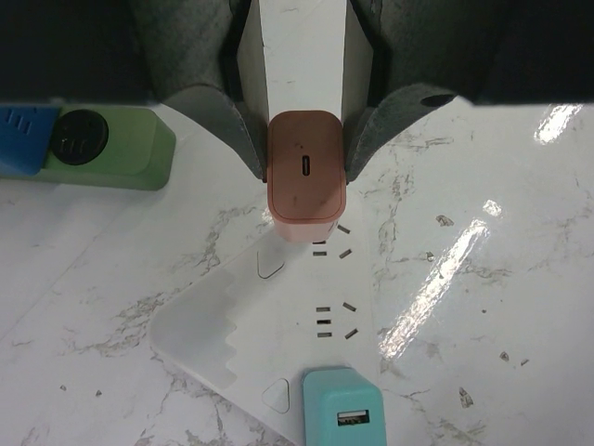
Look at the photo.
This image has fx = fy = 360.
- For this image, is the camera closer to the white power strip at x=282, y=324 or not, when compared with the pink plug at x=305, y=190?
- No
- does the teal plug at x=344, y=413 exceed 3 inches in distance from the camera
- Yes
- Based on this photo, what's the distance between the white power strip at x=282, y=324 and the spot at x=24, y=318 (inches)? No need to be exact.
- 7 inches or so.
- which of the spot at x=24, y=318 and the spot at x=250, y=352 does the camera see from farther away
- The farther one is the spot at x=24, y=318.
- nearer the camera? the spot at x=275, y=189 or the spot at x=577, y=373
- The spot at x=275, y=189 is the nearer one.
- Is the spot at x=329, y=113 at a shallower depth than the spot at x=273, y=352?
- Yes
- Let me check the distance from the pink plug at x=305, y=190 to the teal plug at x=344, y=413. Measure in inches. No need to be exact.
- Just about 3 inches.
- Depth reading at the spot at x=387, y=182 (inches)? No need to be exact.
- It's about 9 inches away.
